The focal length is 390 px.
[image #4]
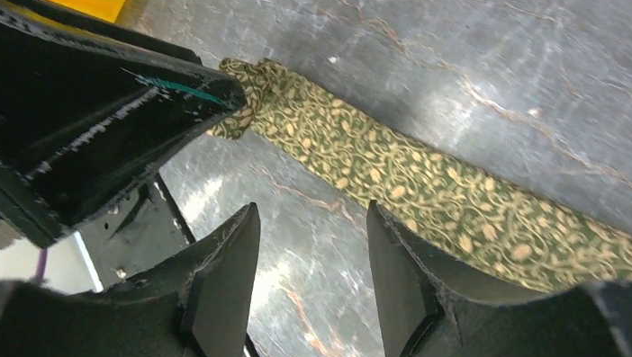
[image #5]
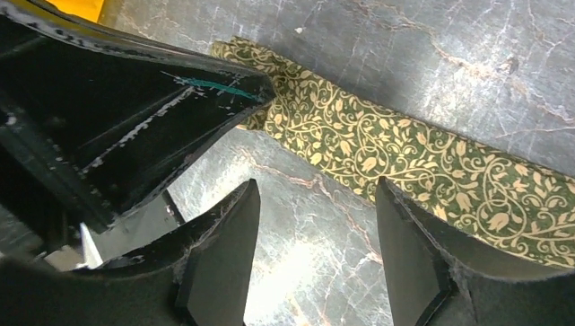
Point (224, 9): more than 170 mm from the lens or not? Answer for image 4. Yes
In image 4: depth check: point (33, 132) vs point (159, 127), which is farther point (159, 127)
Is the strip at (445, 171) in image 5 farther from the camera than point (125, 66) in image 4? Yes
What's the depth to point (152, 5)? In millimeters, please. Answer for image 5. 290
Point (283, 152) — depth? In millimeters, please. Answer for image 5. 221
